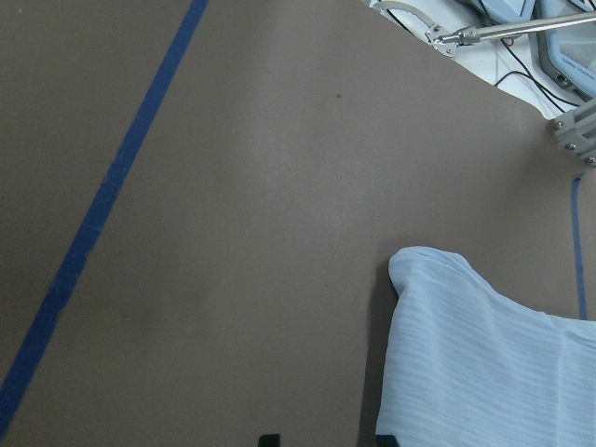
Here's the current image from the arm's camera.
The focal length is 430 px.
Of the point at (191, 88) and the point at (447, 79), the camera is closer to the point at (191, 88).
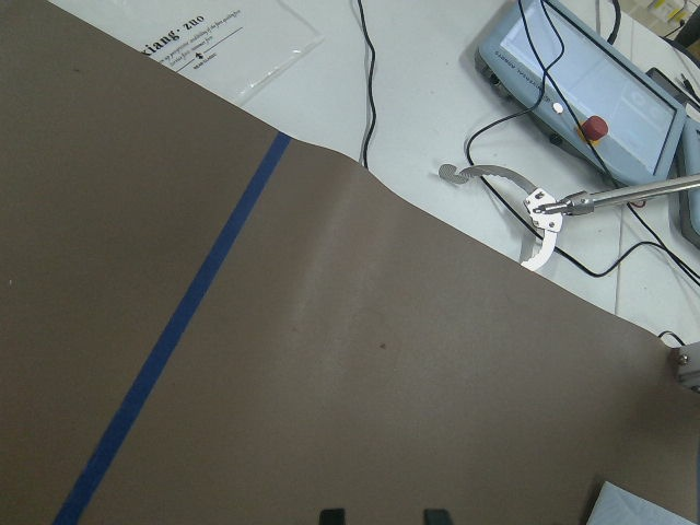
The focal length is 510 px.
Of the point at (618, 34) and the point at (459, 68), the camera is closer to the point at (459, 68).
